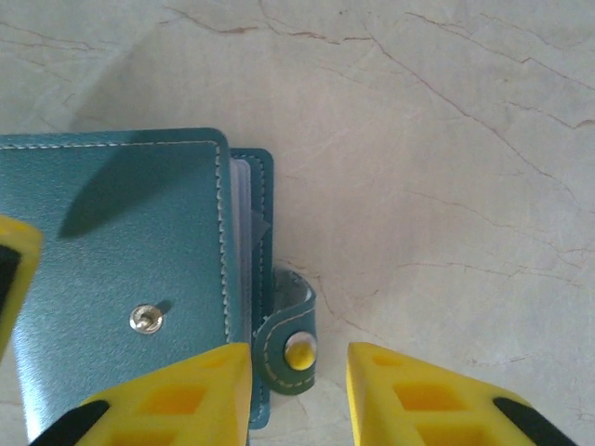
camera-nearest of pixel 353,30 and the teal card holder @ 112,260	teal card holder @ 112,260
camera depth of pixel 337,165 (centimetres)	13
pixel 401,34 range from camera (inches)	5
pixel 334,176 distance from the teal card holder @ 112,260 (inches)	3
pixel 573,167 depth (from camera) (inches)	6
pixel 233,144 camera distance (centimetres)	12
